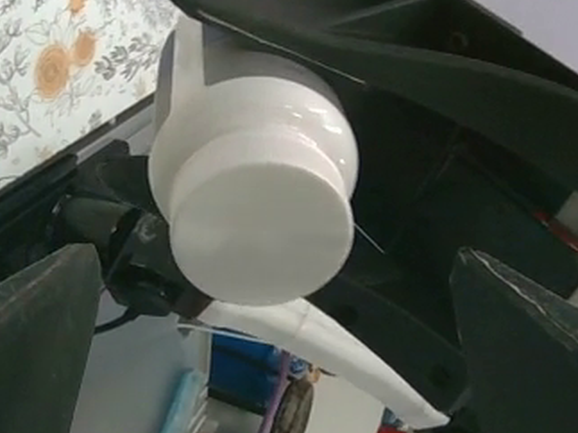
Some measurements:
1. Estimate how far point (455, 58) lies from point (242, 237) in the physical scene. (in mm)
71 mm
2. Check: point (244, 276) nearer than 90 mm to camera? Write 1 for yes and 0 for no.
0
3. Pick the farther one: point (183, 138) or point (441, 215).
point (441, 215)
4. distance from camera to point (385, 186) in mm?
222 mm
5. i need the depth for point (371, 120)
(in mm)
222 mm
